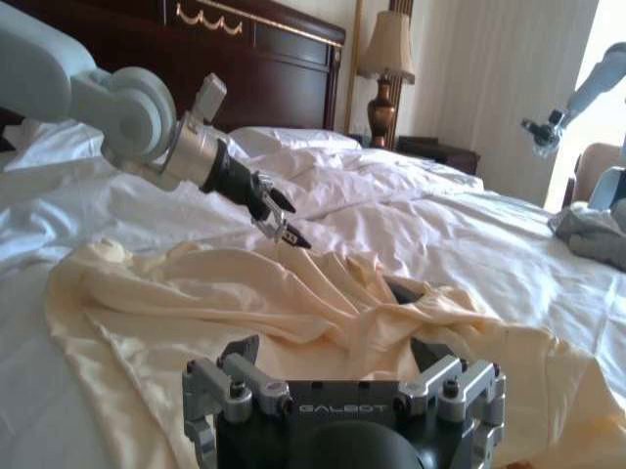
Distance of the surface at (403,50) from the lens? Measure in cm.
219.0 cm

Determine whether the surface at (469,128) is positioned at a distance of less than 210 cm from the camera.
no

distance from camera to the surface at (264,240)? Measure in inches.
28.3 in

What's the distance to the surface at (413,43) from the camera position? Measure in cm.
288.1 cm

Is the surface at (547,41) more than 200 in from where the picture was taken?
no

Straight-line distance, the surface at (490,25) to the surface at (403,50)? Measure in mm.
1622 mm

